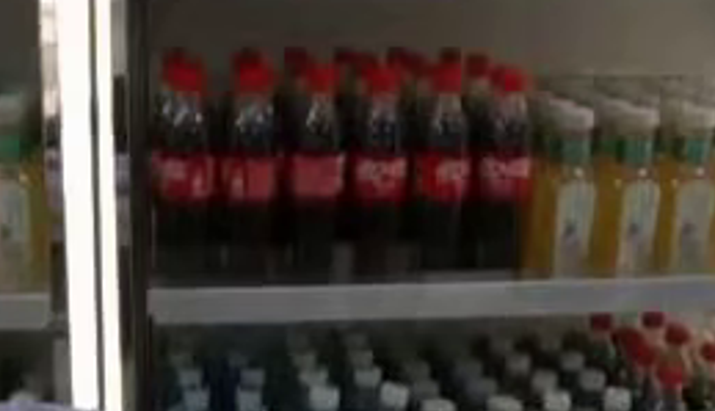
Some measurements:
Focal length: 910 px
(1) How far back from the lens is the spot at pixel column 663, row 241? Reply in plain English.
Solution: Depth: 109.1 centimeters.
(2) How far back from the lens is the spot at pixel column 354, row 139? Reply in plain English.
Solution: Depth: 101.6 centimeters.
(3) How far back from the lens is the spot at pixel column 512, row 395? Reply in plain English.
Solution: Depth: 114.7 centimeters.
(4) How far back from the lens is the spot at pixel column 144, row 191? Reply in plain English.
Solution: Depth: 93.0 centimeters.
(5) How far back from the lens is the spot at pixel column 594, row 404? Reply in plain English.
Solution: Depth: 112.1 centimeters.
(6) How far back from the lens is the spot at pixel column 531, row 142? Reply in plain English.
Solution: Depth: 105.1 centimeters.
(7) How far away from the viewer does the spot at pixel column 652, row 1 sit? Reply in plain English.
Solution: 143.1 centimeters from the camera.
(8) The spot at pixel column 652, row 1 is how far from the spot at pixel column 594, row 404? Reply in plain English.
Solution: 64.0 centimeters or so.
